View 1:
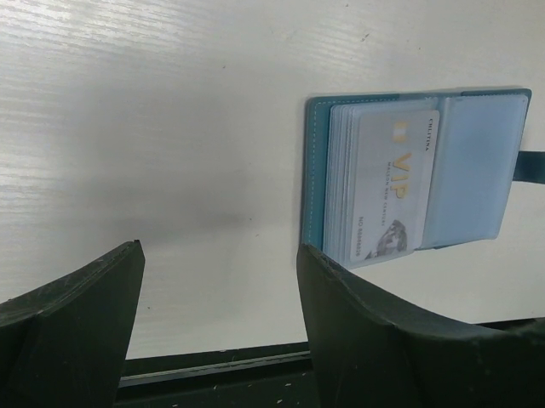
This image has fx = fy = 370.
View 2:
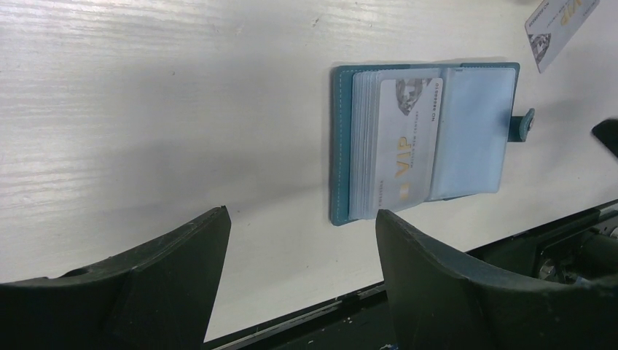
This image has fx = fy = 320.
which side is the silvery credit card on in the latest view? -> right
